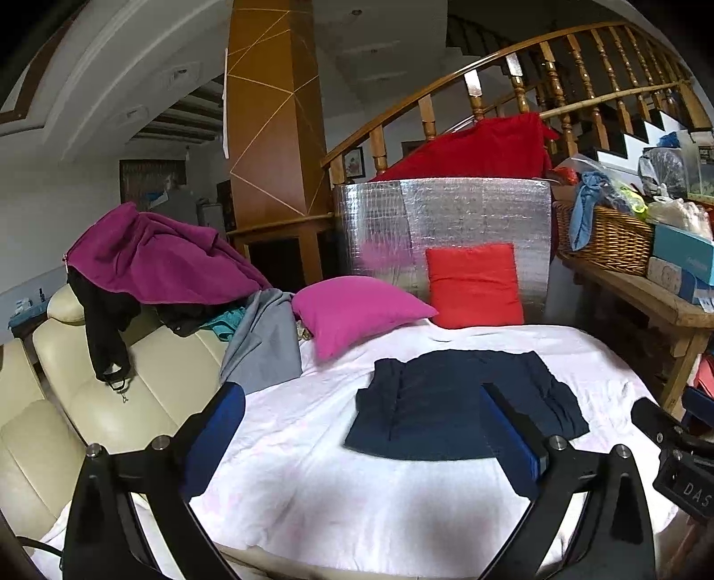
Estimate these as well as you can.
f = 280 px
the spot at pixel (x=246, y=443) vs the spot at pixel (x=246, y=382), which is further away The spot at pixel (x=246, y=382)
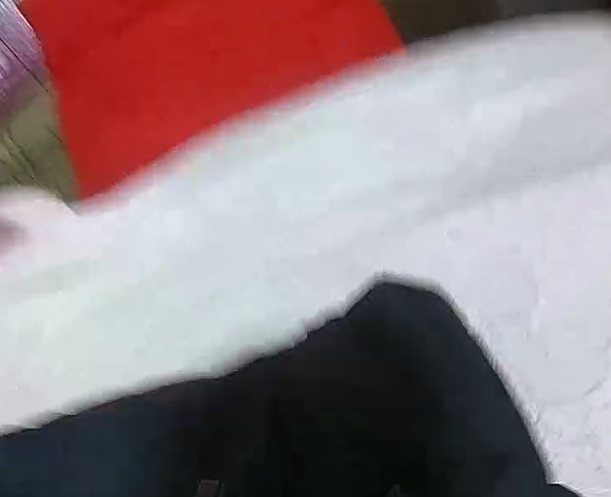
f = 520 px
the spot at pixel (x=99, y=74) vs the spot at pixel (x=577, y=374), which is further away The spot at pixel (x=99, y=74)
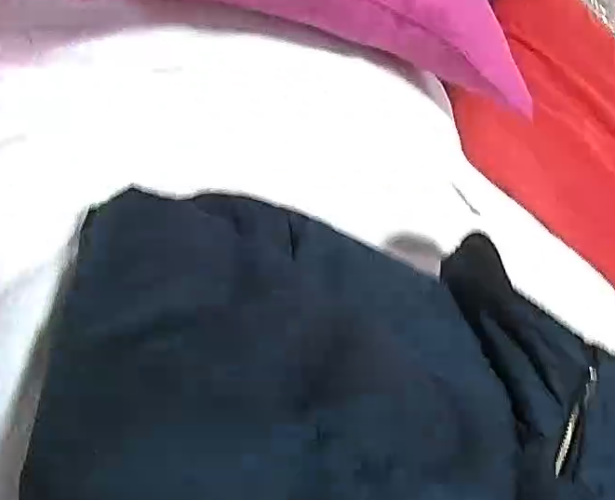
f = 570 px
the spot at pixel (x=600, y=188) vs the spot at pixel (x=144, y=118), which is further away The spot at pixel (x=600, y=188)
